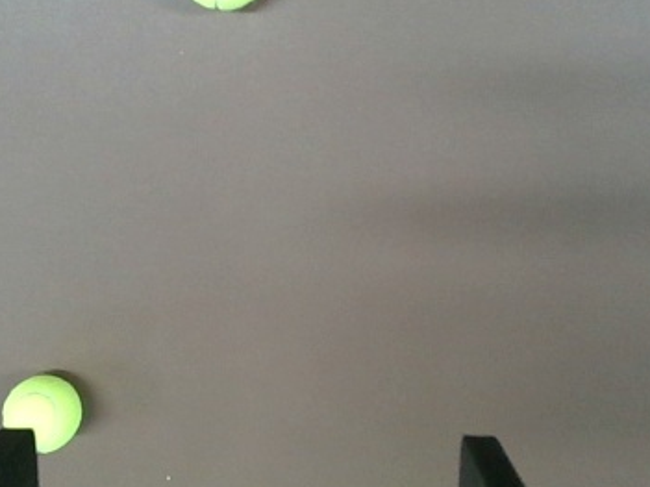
Which one is closer up, point (17, 458) or point (326, 262)? Answer: point (17, 458)
What is the depth value of point (626, 304), in metres? Number only. Answer: 0.636
How far off is point (469, 193) from whoever took this picture, in metres? Number only. Answer: 0.603
I'd like to know which is nearer the camera: point (313, 65) or point (225, 462). Answer: point (313, 65)
Tell me the distance from the viewpoint to point (425, 358). In metres, please. Number only. Answer: 0.653
I'd like to know the distance between point (313, 65) and point (469, 193). In metres, please. Number only. Answer: 0.167
What's the 3D distance point (425, 358) to point (326, 262), in metres? Number only. Answer: 0.127
